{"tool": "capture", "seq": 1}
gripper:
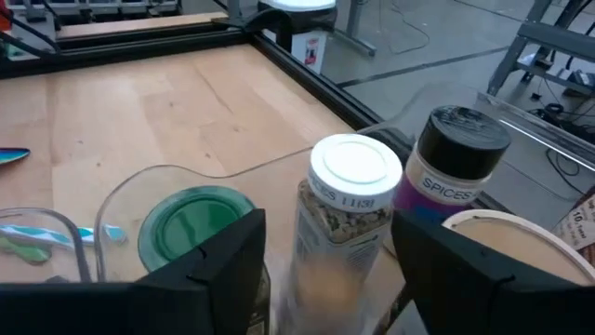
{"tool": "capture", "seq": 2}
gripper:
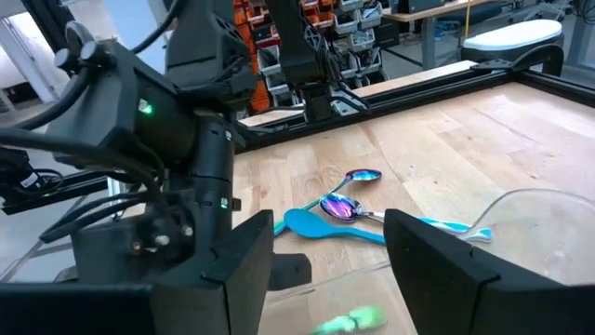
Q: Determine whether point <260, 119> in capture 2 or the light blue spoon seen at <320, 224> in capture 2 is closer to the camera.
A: The light blue spoon seen at <320, 224> in capture 2.
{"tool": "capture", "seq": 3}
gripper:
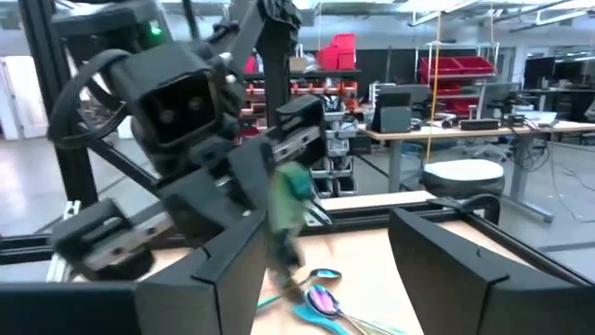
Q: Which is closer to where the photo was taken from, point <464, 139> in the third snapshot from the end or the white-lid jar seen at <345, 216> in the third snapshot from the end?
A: The white-lid jar seen at <345, 216> in the third snapshot from the end.
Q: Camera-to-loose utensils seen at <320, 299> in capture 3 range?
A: 393 millimetres.
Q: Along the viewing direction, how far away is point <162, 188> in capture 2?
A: 215 millimetres.
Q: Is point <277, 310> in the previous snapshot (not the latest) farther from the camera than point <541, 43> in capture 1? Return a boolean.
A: False
